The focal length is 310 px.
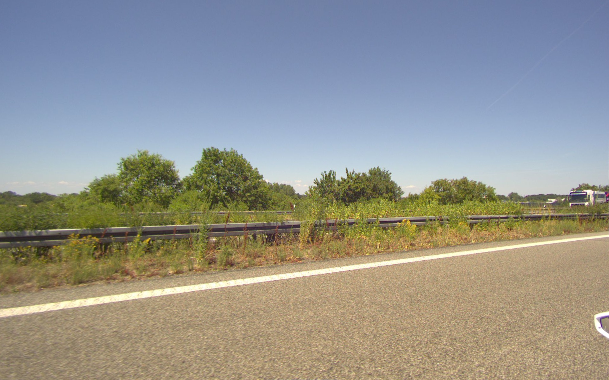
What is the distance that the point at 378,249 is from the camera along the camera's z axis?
8276mm

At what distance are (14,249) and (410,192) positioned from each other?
52.6 metres

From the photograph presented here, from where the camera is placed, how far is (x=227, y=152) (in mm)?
35999

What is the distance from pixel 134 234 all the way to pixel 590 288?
8071mm

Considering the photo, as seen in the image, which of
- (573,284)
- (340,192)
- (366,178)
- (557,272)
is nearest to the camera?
(573,284)

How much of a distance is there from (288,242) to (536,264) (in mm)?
5818

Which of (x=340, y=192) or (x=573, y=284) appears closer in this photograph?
(x=573, y=284)

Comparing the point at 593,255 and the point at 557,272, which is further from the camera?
the point at 593,255

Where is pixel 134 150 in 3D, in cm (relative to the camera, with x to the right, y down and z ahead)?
(-1897, -444, 3436)

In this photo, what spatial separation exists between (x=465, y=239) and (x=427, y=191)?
132ft

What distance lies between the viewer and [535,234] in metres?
12.0

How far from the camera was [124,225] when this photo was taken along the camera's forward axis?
689 cm

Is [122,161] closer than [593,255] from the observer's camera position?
No

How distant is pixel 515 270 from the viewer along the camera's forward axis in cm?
629

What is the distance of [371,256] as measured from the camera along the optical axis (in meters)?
7.33

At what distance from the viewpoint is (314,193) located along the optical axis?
129ft

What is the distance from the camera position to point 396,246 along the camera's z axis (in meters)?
8.85

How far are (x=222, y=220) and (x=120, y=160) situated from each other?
101ft

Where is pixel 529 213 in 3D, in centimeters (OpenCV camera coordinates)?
(1091, 100, 1529)

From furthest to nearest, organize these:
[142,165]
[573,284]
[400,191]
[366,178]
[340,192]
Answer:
1. [400,191]
2. [366,178]
3. [340,192]
4. [142,165]
5. [573,284]

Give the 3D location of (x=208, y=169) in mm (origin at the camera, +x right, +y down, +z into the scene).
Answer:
(-10354, -2350, 33022)

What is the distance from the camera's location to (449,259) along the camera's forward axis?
23.6 feet

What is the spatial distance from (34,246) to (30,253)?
2.11 feet
